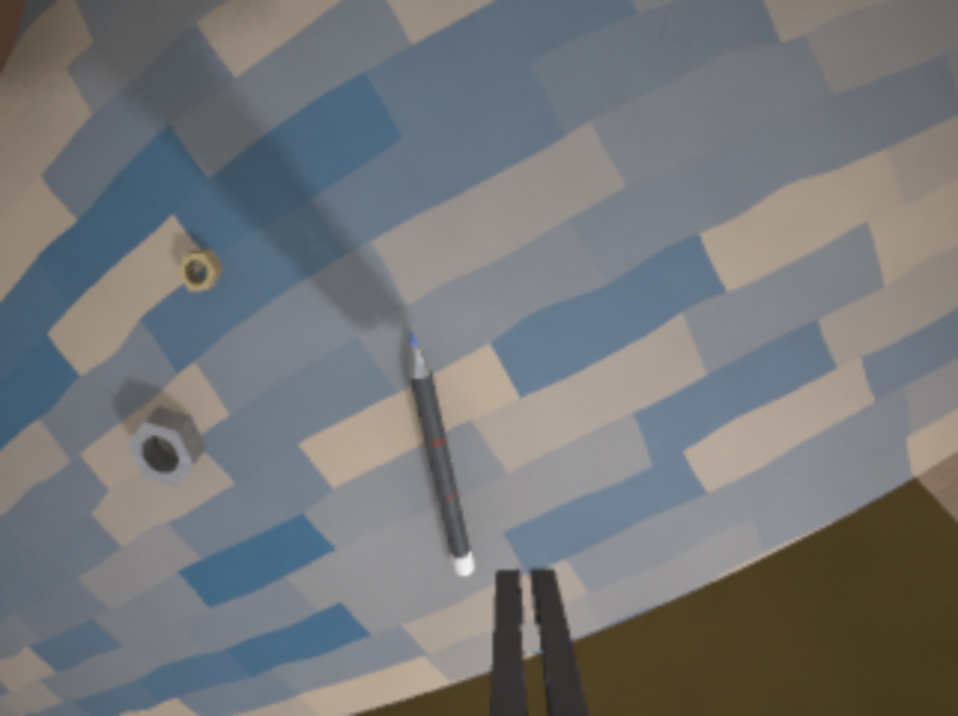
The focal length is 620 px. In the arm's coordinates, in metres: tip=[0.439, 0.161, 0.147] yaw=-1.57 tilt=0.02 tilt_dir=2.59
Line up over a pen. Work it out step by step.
Pen: pixel (440, 460)
Spot straight below the gripper: (517, 467)
Offset right in the picture ≈ -0.028 m
Offset up in the picture ≈ 0.008 m
Picture right, in the arm's axes = (cos(yaw), sin(yaw)) = (cos(-1.57), sin(-1.57)) = (0.001, -1.000)
Picture up, in the arm's axes = (-sin(yaw), cos(yaw)) = (1.000, 0.001)
Move = offset right × picture right + offset up × picture up = -0.028 × (0.001, -1.000) + 0.008 × (1.000, 0.001) = (0.008, 0.028) m
New position = tip + move = (0.439, 0.161) + (0.008, 0.028) = (0.447, 0.189) m
Length of the move = √(0.008² + 0.028²) = 0.029 m
Lined up before moving (within 0.02 m)? 0.029 ≥ 0.02, so no
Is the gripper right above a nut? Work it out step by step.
Nut: pixel (189, 269)
Spot straight below the gripper: (517, 467)
Offset right in the picture ≈ -0.111 m
Offset up in the picture ≈ 0.083 m
Picture right, in the arm's axes = (cos(yaw), sin(yaw)) = (cos(-1.57), sin(-1.57)) = (0.001, -1.000)
Picture up, in the arm's axes = (-sin(yaw), cos(yaw)) = (1.000, 0.001)
Move = offset right × picture right + offset up × picture up = -0.111 × (0.001, -1.000) + 0.083 × (1.000, 0.001) = (0.083, 0.111) m
New position = tip + move = (0.439, 0.161) + (0.083, 0.111) = (0.522, 0.272) m
Length of the move = √(0.083² + 0.111²) = 0.139 m
Lined up (within 0.02 m)? 0.139 ≥ 0.02, so no
